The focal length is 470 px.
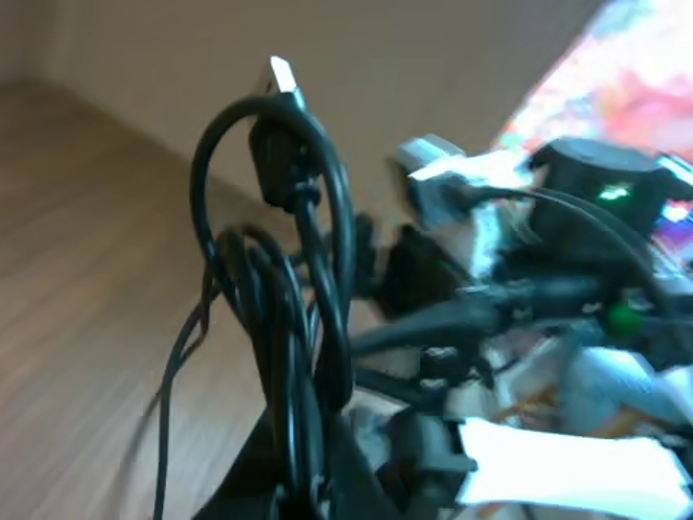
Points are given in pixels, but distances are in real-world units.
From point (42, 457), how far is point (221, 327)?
266 millimetres

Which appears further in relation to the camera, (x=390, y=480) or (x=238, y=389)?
(x=238, y=389)

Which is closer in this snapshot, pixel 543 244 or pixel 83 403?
pixel 543 244

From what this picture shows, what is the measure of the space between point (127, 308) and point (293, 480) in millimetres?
550

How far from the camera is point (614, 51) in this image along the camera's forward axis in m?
2.076

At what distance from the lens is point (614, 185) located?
275 millimetres

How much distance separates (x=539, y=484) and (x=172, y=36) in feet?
2.810

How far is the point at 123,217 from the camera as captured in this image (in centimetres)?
67.3

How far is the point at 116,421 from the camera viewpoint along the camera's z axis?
1.451 feet

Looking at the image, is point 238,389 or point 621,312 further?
point 238,389

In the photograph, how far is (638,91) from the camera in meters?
2.131

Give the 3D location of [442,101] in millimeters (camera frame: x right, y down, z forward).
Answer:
(161, -270, 814)

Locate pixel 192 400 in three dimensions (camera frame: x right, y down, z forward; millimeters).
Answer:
(-173, 158, 509)

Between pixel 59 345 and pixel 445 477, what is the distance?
0.404 m

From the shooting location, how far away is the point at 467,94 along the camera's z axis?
0.803 metres

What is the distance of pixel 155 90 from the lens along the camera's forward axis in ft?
2.813

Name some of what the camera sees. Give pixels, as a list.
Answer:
- cables (303, 347)

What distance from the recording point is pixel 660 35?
203.1 cm
